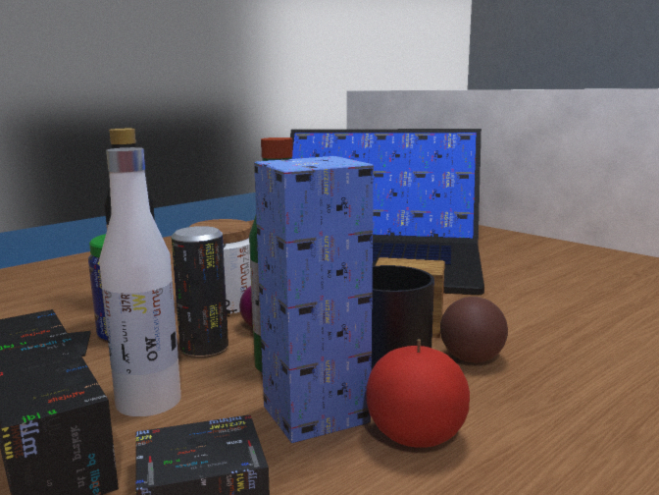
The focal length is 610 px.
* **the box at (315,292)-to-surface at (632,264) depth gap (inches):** 20
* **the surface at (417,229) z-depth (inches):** 42
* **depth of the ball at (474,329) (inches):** 24
